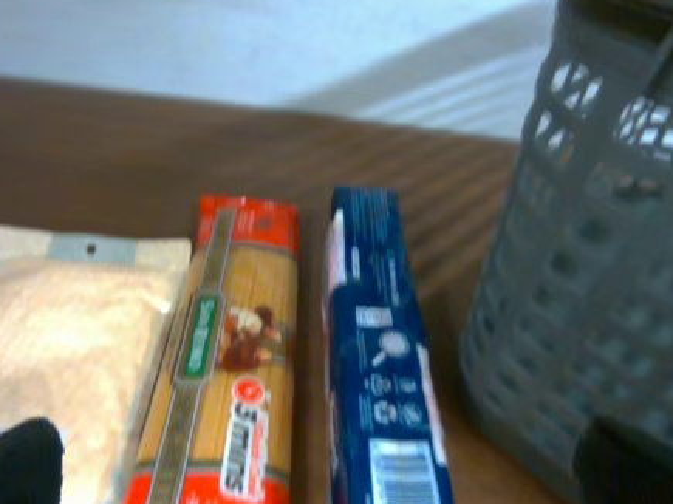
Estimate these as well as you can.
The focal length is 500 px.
Distance the end effector must still advance to come level with the blue box at (390, 481)? I need it in cm.
9.5
sideways + vertical offset from gripper axis to the blue box at (390, 481)
I need it in cm.
2.6 to the right and 12.0 down
Determine the axial distance between the fingertips and the package at (40, 350). I need it in cm.
20.1
Give me the side offset to the package at (40, 350), measured from the fingertips. I need it in cm.
19.4 to the left
